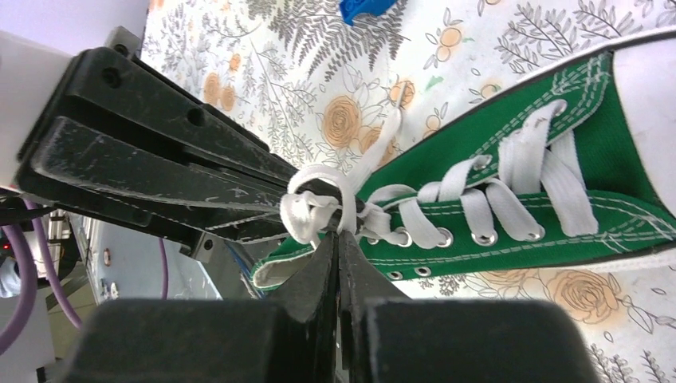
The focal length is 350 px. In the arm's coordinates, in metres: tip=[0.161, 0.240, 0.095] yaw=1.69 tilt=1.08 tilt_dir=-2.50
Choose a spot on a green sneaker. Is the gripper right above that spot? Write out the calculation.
Green sneaker: pixel (540, 191)
Where the gripper would land: (439, 223)
Offset right in the image ~ 0.068 m
Offset up in the image ~ 0.019 m
Image right, in the arm's axes = (cos(yaw), sin(yaw)) = (cos(1.69), sin(1.69)) = (-0.119, 0.993)
Image up, in the arm's axes = (-sin(yaw), cos(yaw)) = (-0.993, -0.119)
Move = offset right * image right + offset up * image up = 0.068 * (-0.119, 0.993) + 0.019 * (-0.993, -0.119) = (-0.027, 0.065) m
Goal = tip + move = (0.161, 0.240) + (-0.027, 0.065) = (0.134, 0.305) m
Distance to move = sqrt((-0.027)**2 + 0.065**2) = 0.070 m
Lined up (within 0.02 m)? 0.070 >= 0.02, so no
